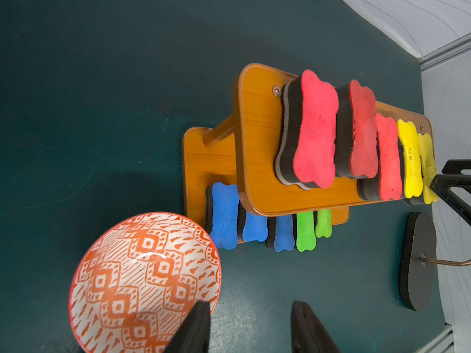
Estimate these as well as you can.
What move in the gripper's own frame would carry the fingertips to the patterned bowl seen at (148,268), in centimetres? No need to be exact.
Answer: Left 10 centimetres, down 8 centimetres and forward 10 centimetres
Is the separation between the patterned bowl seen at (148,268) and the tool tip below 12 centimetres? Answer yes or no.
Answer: No
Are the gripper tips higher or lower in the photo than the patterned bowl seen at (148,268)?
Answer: Lower
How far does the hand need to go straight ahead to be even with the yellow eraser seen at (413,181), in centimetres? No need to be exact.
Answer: 12 centimetres
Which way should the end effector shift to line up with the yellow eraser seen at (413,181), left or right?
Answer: Right
